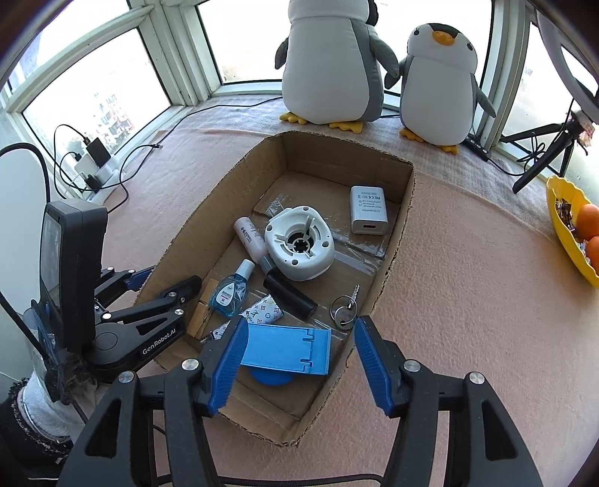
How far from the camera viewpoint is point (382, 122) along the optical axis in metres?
0.341

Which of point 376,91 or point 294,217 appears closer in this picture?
point 294,217

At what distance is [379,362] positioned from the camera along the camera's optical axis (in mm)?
78

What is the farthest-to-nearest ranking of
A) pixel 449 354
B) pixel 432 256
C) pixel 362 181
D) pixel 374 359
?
1. pixel 362 181
2. pixel 432 256
3. pixel 449 354
4. pixel 374 359

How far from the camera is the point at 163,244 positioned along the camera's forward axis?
268 millimetres

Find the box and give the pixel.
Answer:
(385, 267)

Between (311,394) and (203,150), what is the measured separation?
40.4 cm

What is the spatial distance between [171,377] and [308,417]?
107mm

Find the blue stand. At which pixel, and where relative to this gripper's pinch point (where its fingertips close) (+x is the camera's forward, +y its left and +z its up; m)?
(286,349), offset (0.039, 0.012, -0.032)

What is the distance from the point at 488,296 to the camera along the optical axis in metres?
0.184

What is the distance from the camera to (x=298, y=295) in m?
0.194

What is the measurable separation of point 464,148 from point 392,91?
18.4 cm

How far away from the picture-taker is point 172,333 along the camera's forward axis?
140 millimetres

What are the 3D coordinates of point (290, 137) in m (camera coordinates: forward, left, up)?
(0.244, 0.012, 0.143)

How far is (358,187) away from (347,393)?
7.78 inches

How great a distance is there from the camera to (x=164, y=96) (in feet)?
1.466

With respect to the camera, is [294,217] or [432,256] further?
[432,256]

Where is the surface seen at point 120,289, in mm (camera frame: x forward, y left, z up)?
(173, 175, -29)

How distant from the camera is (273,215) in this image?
0.828 feet
